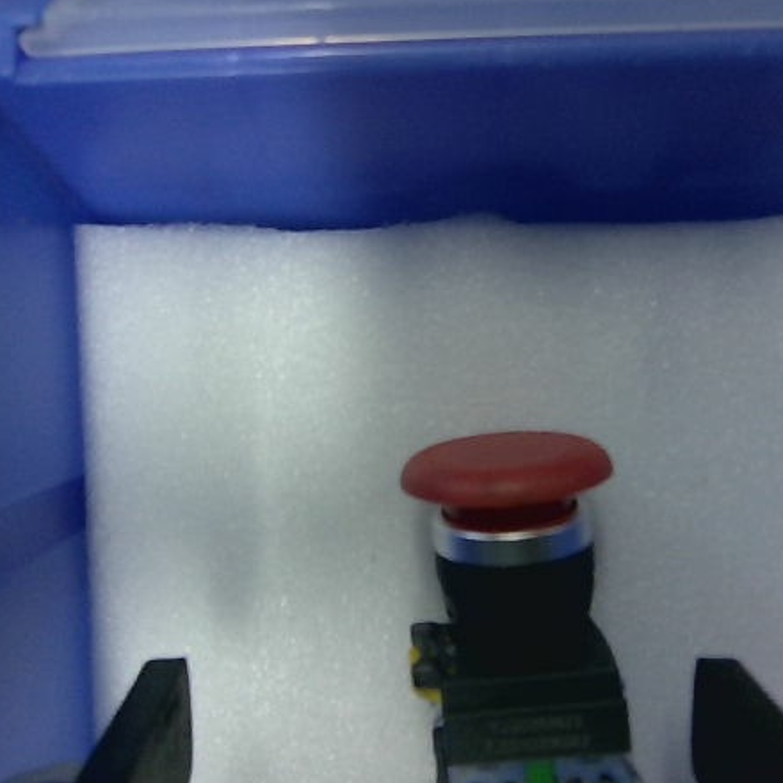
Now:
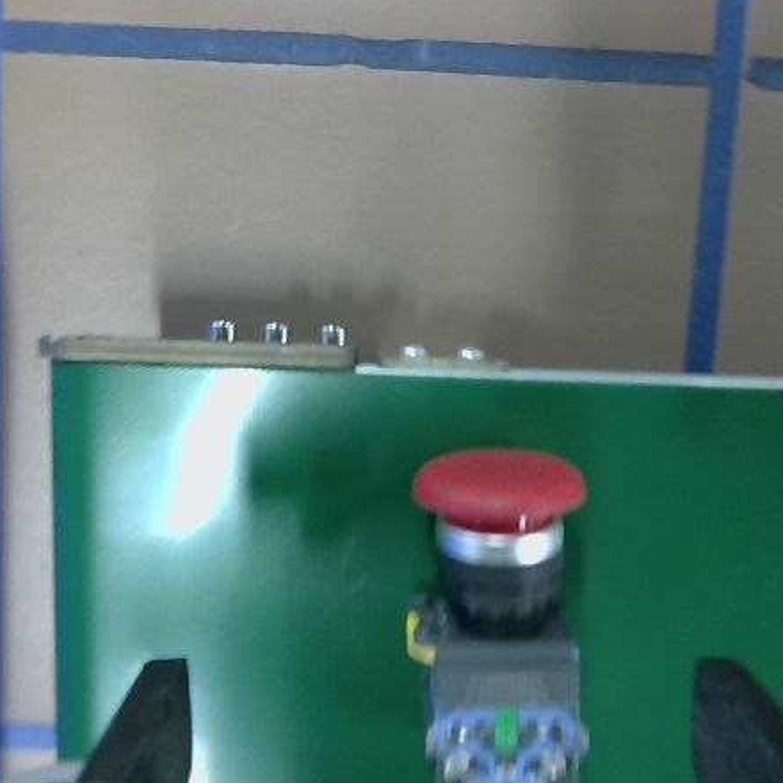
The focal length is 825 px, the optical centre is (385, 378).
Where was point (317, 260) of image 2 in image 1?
out of view
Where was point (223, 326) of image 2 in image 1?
out of view
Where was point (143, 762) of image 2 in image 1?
on the gripper
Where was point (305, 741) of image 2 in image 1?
out of view
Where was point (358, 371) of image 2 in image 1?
out of view
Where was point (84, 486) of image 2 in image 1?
out of view
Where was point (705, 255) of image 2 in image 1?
out of view
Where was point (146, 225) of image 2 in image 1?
out of view
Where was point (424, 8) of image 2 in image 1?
out of view
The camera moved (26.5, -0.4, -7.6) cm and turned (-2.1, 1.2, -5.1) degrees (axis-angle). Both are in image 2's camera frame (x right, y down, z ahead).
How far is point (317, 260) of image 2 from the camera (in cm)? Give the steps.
Same point in image 1: out of view, so can't triangulate
Depth by eye ≈ 27.4 cm
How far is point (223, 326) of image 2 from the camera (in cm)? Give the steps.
Same point in image 1: out of view, so can't triangulate
Depth by eye ≈ 27.3 cm
